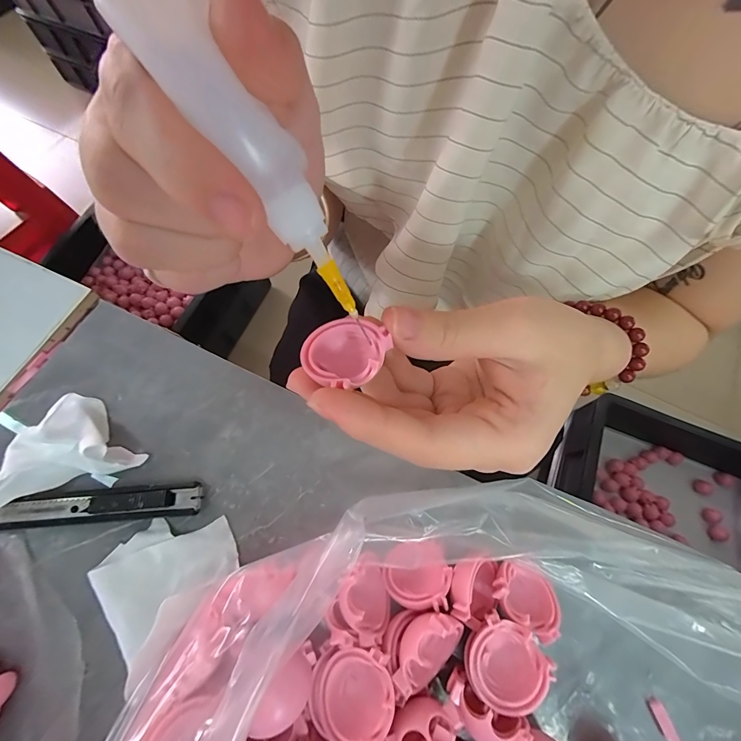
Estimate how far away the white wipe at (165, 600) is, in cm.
16.4
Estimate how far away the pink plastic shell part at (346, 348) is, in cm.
13.2
